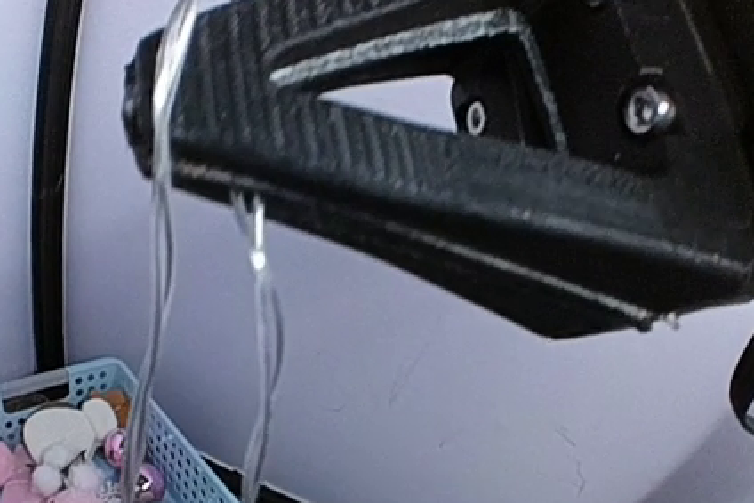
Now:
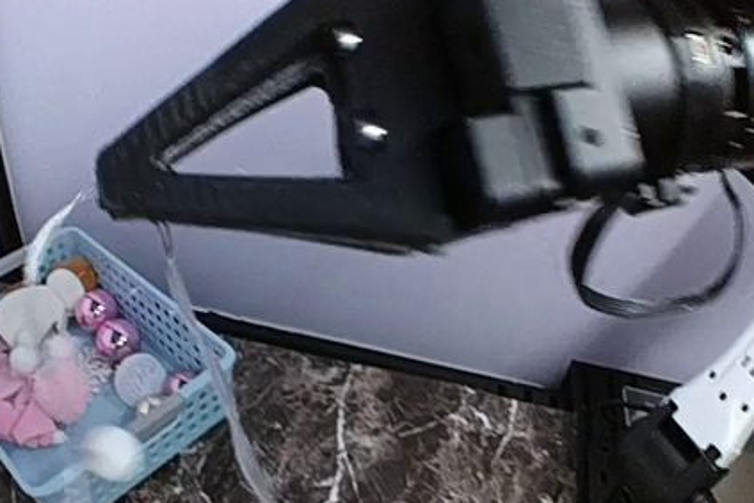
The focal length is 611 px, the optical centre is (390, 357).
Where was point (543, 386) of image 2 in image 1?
out of view
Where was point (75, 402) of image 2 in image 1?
out of view
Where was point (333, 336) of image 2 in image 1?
out of view
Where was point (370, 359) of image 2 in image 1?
out of view
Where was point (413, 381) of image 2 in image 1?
out of view
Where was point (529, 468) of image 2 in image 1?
out of view
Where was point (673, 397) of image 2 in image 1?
out of view
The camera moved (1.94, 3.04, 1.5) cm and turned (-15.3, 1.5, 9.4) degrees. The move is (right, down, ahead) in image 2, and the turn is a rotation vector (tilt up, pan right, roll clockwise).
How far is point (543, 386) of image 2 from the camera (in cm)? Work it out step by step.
Same point in image 1: out of view, so can't triangulate
Depth by eye ≈ 70.6 cm
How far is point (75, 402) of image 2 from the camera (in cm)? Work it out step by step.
Same point in image 1: out of view, so can't triangulate
Depth by eye ≈ 50.4 cm
